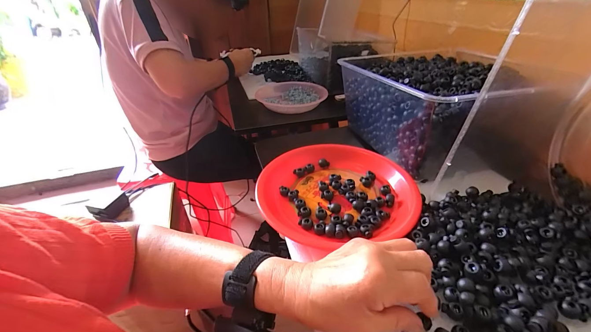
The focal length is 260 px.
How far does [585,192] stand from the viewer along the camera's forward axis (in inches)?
12.65

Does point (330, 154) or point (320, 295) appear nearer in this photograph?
point (320, 295)

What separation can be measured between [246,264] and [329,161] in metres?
0.260

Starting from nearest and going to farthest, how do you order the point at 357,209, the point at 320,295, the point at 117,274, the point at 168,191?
the point at 320,295 → the point at 117,274 → the point at 357,209 → the point at 168,191

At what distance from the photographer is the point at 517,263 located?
0.276 meters

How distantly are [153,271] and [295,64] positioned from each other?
86.2 cm

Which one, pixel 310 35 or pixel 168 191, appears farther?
pixel 310 35

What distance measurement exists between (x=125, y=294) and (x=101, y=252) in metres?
0.065

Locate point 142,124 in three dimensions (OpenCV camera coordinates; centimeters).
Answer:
(-46.5, -12.5, 80.1)

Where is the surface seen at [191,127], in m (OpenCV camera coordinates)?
(-0.336, -0.124, 0.854)

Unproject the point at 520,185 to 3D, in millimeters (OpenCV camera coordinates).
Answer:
(324, 28, 379)

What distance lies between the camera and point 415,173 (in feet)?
1.385

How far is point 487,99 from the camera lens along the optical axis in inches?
13.59

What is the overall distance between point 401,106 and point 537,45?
29.2 cm

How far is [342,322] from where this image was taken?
8.36 inches

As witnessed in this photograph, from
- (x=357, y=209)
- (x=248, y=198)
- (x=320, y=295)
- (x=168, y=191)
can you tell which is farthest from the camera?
(x=248, y=198)

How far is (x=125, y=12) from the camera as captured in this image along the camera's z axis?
24.02 inches

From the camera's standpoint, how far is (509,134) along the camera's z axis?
390 mm

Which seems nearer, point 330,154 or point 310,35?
point 330,154

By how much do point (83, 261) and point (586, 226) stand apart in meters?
0.524

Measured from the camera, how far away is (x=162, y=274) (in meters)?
0.284

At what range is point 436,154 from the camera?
1.300 ft

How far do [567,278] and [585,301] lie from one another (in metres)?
0.023
